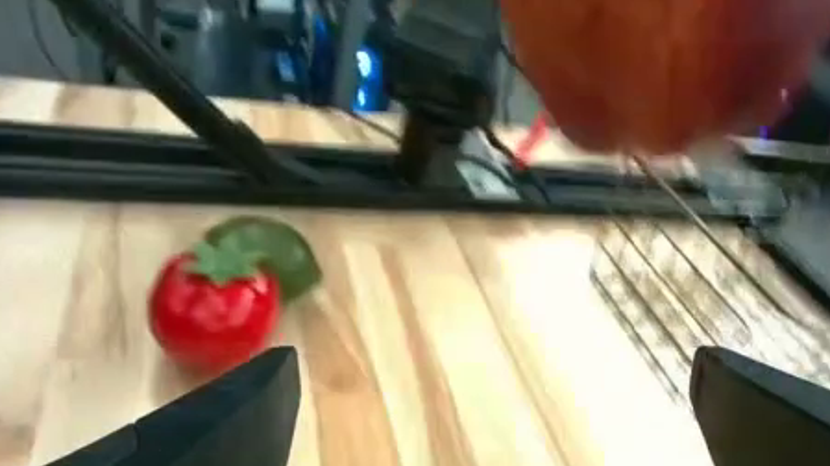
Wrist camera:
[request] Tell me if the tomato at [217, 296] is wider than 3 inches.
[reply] Nope
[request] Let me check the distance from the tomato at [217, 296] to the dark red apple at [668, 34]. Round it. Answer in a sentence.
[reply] I get 11 inches.
